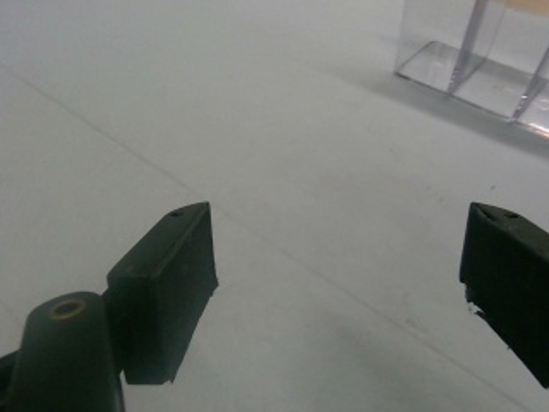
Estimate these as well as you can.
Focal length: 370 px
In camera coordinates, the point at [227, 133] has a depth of 232 millimeters.
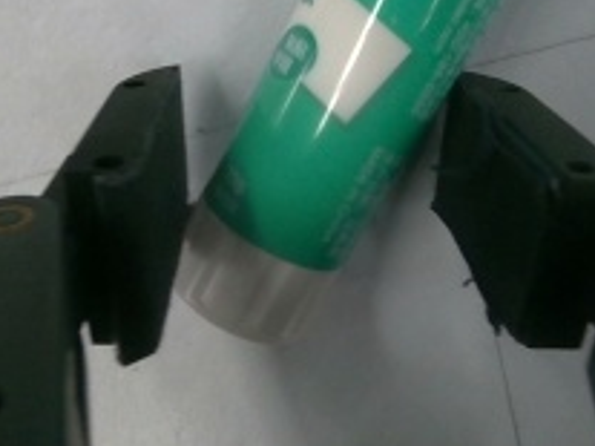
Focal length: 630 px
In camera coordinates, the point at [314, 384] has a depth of 124 millimeters.
